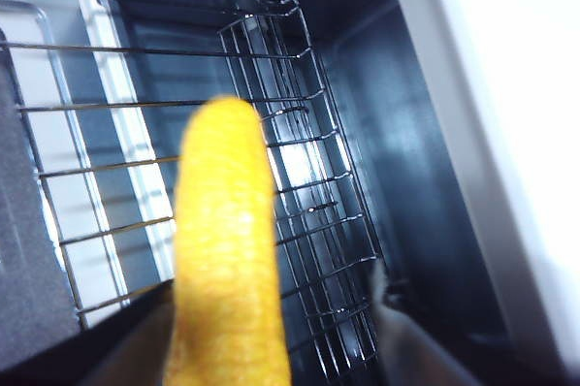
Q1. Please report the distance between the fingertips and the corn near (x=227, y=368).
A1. 3.7 centimetres

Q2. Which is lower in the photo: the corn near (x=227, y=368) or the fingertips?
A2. the corn near (x=227, y=368)

